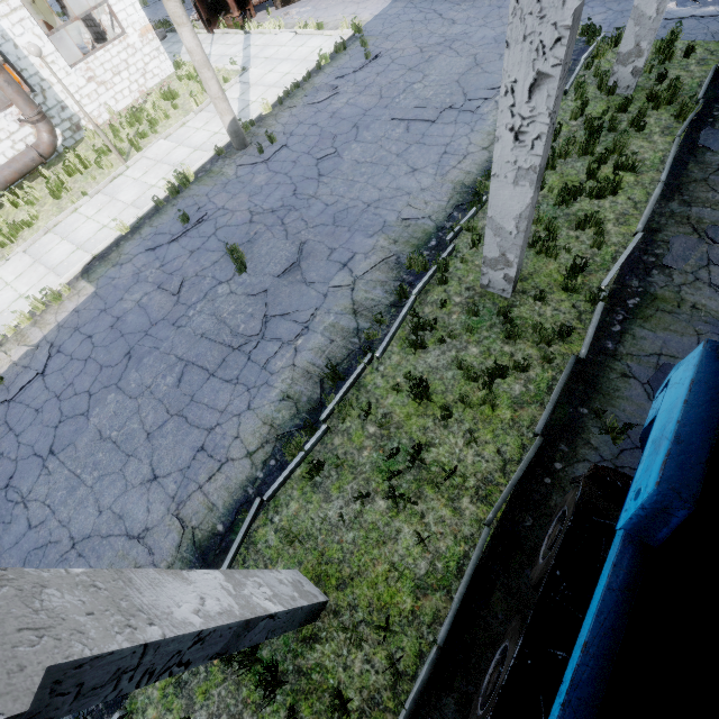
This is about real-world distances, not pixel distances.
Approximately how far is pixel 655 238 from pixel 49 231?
53.4 ft

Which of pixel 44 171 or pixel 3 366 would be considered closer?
pixel 3 366

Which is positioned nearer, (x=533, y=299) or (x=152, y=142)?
(x=533, y=299)

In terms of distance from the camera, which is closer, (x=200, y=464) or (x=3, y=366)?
(x=200, y=464)

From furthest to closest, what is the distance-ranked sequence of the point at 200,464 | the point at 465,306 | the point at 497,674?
1. the point at 465,306
2. the point at 200,464
3. the point at 497,674

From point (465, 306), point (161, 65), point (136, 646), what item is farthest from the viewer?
point (161, 65)

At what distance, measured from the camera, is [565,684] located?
1.92 m

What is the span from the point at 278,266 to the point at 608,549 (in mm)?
7599

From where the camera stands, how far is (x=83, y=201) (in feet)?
39.1

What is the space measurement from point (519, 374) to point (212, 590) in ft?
16.7

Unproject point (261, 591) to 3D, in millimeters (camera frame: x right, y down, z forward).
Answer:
(-975, 2300, 3564)

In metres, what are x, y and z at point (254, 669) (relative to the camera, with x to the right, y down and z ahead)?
(-1.36, 4.01, 4.66)

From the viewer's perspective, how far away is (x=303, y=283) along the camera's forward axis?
7.97m

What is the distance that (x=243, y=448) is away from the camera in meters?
6.27

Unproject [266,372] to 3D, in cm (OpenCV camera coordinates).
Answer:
(-180, 25, 698)

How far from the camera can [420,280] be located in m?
7.31

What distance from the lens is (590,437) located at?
17.0 ft

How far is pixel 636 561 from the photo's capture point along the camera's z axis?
81.7 inches

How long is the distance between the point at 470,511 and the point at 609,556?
118 inches

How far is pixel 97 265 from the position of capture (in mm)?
10023

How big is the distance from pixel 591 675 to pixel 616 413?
4330 millimetres

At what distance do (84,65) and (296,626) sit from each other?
20.4 m

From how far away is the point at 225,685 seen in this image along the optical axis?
463 centimetres
